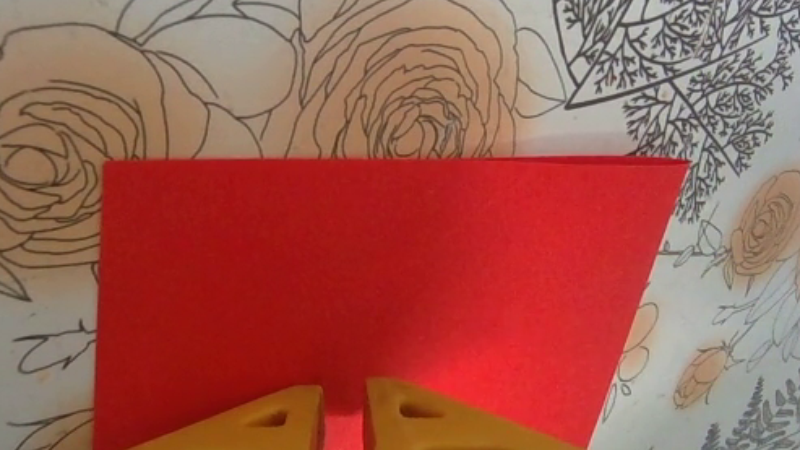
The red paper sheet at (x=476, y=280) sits 2.8 centimeters from the gripper's fingertips.
